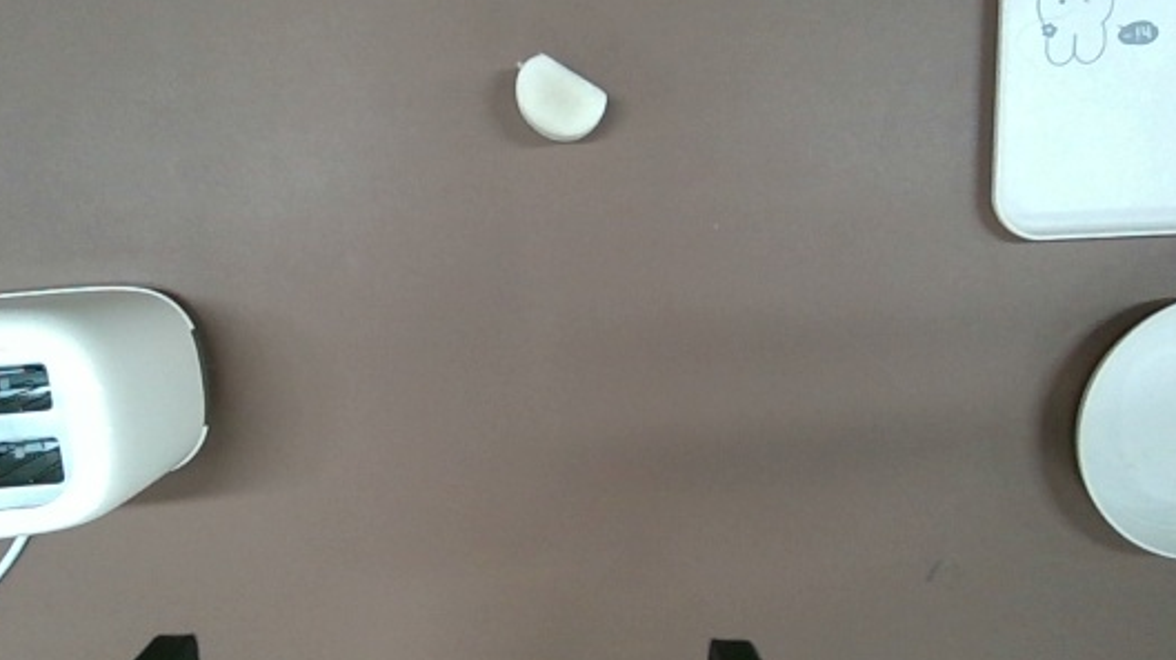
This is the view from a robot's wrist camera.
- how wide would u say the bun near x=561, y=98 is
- 0.04 metres
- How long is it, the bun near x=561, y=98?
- 0.06 metres
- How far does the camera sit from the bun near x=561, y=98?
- 0.57 metres
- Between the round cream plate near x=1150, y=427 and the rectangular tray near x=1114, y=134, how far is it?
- 0.22 metres
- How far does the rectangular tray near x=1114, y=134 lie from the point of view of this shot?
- 0.61 metres
